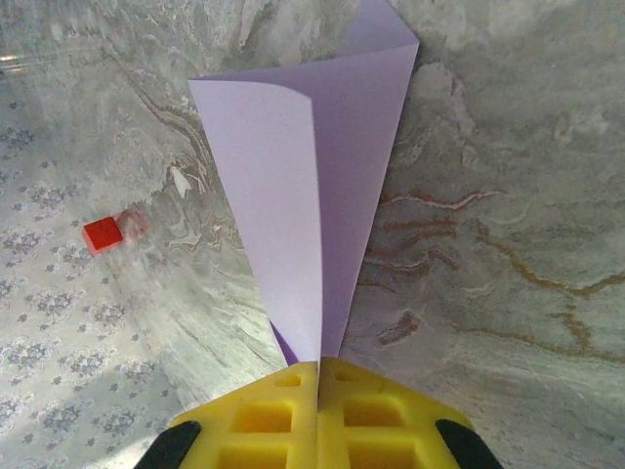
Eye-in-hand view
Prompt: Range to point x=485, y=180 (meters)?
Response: 0.078 meters

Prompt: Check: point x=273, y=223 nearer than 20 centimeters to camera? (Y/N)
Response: Y

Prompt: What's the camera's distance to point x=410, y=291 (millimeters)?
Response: 109 millimeters

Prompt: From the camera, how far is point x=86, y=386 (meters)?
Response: 0.628 meters

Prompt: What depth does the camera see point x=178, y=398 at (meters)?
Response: 0.692 meters

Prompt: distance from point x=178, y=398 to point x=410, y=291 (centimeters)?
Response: 70.4 centimeters

